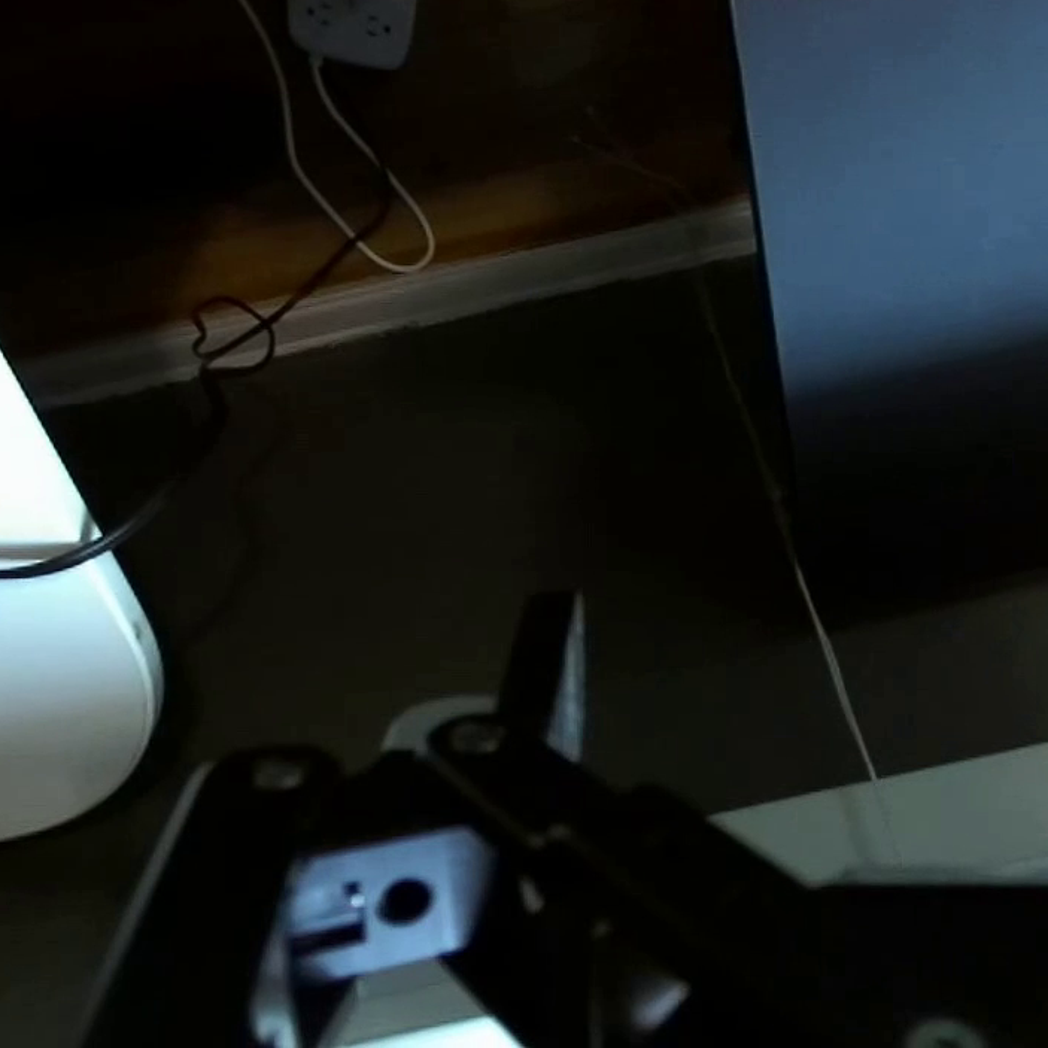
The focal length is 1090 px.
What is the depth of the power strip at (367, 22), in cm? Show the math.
True span ≈ 10.1 cm
Opposite edges: (289, 22), (413, 22)
Span in the image = 413 − 289 = 124 px
Depth = focal length × true span ÷ span in the image = 1090 × 10.1 ÷ 124 = 88.8 cm
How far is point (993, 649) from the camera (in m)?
0.470
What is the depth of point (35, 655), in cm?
37.8
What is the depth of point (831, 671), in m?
0.477
